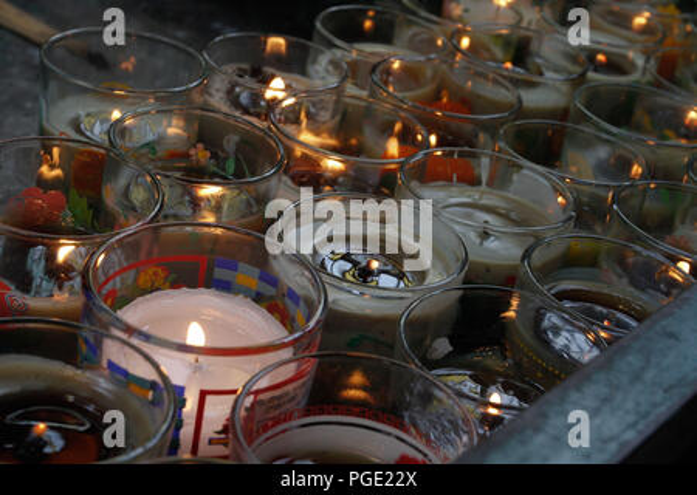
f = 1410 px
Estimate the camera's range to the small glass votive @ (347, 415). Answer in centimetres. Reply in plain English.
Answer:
The distance between the camera and the small glass votive @ (347, 415) comes out to 37.0 cm.
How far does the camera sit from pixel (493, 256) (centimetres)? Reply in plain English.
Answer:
Looking through the camera, pixel (493, 256) is about 46.8 cm away.
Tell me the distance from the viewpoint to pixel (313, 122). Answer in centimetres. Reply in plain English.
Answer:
Pixel (313, 122) has a depth from the camera of 52.6 cm.
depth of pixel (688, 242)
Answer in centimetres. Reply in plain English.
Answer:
The estimated depth of pixel (688, 242) from the camera is 51.2 cm.
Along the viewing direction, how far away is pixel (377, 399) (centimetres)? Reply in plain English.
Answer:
In this image, the depth of pixel (377, 399) is roughly 36.7 cm.
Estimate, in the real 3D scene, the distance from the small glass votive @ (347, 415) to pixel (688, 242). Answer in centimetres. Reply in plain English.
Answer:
The small glass votive @ (347, 415) and pixel (688, 242) sit about 19.3 cm from each other.
